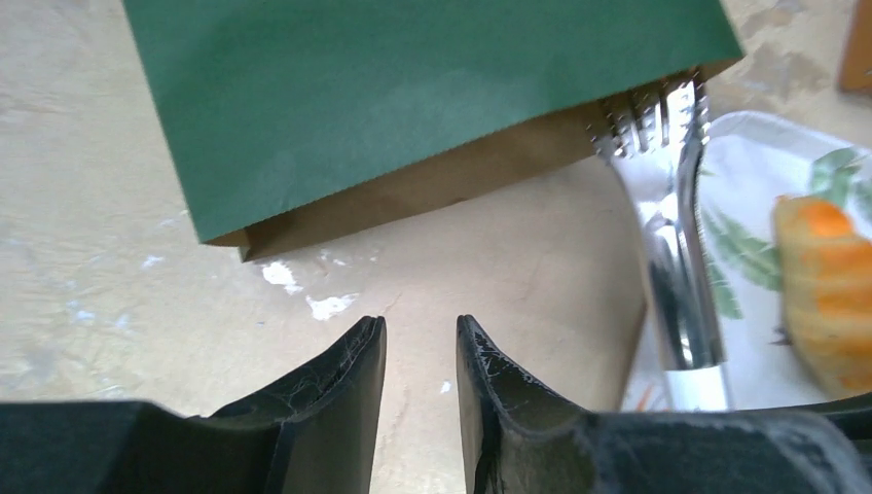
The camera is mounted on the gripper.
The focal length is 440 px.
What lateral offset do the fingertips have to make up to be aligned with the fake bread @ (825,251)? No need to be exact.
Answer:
right: 24 centimetres
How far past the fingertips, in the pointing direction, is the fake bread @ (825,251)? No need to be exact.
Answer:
9 centimetres
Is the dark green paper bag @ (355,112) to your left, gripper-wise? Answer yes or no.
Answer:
yes
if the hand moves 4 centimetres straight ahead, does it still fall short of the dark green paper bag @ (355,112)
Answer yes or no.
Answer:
yes
